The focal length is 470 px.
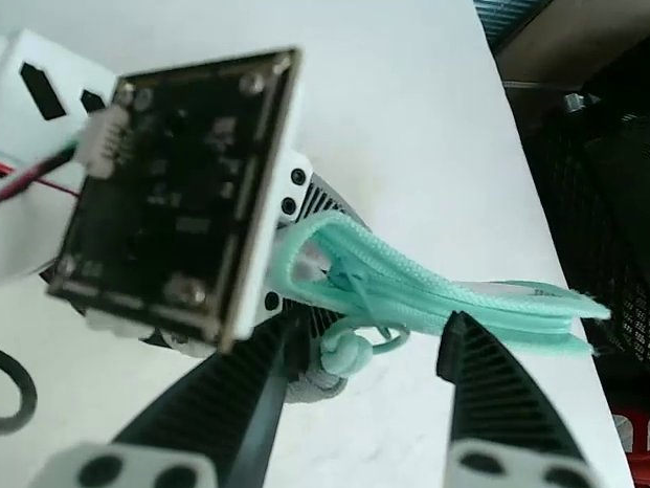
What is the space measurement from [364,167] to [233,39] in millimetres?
140

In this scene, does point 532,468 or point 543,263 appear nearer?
point 532,468

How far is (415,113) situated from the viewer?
431 millimetres

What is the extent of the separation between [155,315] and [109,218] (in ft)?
0.071

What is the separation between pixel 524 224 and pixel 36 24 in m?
0.432

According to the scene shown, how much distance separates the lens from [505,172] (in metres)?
0.471

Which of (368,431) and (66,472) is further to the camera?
(368,431)

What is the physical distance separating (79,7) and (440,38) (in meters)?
0.323

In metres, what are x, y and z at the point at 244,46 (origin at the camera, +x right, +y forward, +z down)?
(-0.061, 0.361, -0.150)

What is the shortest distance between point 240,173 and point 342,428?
293 mm

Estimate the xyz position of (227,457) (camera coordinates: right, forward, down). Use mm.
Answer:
(-17, 82, 37)

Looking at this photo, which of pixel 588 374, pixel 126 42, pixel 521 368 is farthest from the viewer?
pixel 588 374

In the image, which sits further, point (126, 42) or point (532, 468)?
point (126, 42)

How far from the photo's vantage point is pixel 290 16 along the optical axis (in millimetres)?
388

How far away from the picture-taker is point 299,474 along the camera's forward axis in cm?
30.8

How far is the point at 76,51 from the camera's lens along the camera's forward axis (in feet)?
0.998

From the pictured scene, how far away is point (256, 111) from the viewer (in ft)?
0.245

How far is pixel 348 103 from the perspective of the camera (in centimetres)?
39.7

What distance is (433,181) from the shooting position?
16.66 inches

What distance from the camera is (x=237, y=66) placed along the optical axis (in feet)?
0.259

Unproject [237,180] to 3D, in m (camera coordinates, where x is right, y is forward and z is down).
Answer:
(-0.014, 0.073, -0.010)

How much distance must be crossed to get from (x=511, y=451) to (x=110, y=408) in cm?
24.9

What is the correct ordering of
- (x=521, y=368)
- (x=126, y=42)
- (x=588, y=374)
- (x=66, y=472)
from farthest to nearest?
1. (x=588, y=374)
2. (x=126, y=42)
3. (x=521, y=368)
4. (x=66, y=472)
